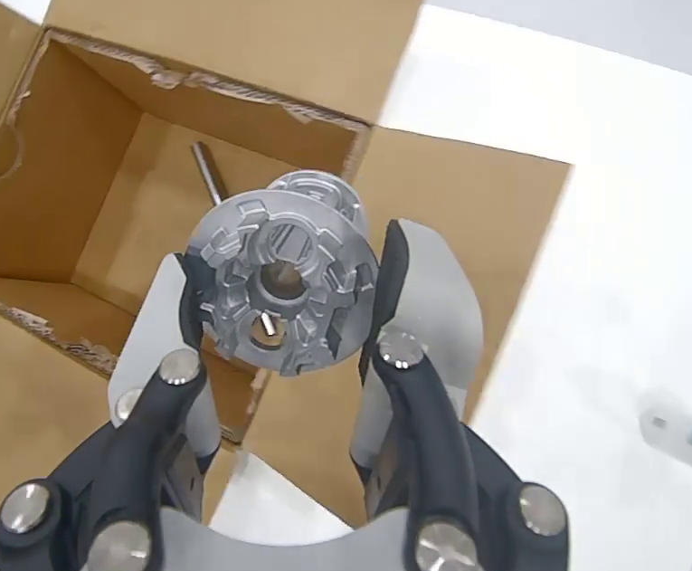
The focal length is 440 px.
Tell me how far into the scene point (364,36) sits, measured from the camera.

28.9 cm

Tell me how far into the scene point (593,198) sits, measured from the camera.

42.5 cm

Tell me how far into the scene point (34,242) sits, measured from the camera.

41.2 cm

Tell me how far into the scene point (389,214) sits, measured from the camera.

28.4 cm

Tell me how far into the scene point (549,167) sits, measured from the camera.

25.0 cm

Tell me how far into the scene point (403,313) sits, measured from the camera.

9.7 cm

